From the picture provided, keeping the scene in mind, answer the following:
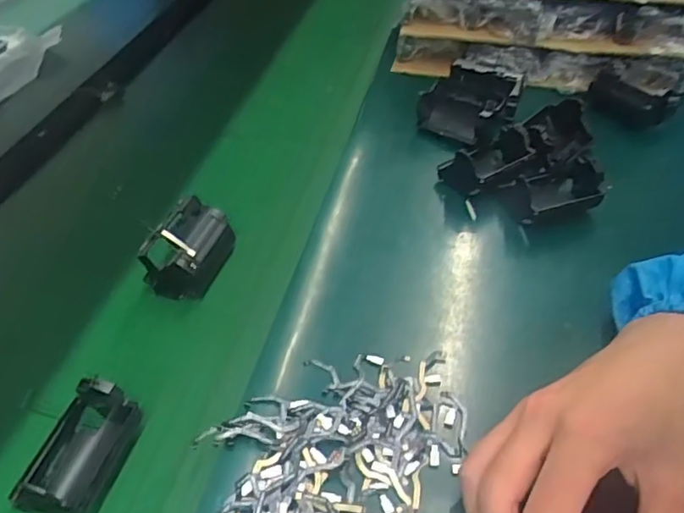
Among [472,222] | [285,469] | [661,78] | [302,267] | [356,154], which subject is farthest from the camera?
[661,78]

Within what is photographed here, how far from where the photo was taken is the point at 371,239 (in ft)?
1.525

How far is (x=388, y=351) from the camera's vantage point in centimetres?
38.3

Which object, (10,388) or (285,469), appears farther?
(10,388)

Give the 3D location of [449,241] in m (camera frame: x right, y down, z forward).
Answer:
(0.086, -0.012, 0.462)

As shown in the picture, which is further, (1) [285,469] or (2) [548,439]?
(1) [285,469]

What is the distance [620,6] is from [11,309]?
0.635 m

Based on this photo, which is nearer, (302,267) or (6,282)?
(302,267)

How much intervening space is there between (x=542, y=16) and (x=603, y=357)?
41.2 cm

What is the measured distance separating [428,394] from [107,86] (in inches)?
19.04

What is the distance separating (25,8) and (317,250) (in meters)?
1.131

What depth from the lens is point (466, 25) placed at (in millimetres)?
620

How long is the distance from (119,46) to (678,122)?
3.532 ft

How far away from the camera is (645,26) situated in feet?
1.891

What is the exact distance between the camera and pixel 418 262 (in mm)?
448

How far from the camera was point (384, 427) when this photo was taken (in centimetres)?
33.8

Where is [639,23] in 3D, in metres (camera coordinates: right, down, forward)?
(0.297, -0.233, 0.577)

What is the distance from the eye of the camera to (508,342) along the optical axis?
391 mm

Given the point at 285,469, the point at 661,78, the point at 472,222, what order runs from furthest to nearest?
the point at 661,78
the point at 472,222
the point at 285,469

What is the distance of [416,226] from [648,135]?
29.0 cm

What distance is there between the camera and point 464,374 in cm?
37.2

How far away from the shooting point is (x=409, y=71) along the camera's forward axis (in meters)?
0.655

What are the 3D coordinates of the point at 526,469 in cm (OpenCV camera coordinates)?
(8.5, 9.8, 26.6)
